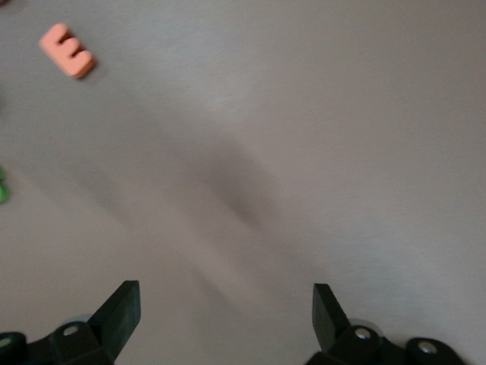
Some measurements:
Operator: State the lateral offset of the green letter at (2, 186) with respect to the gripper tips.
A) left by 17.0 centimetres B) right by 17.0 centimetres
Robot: A
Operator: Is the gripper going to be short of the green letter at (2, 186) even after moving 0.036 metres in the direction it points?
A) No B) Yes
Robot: B
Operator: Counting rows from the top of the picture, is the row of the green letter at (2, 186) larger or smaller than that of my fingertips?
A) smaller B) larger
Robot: A
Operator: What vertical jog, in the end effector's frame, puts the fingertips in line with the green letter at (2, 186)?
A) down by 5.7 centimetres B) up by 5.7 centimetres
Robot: B
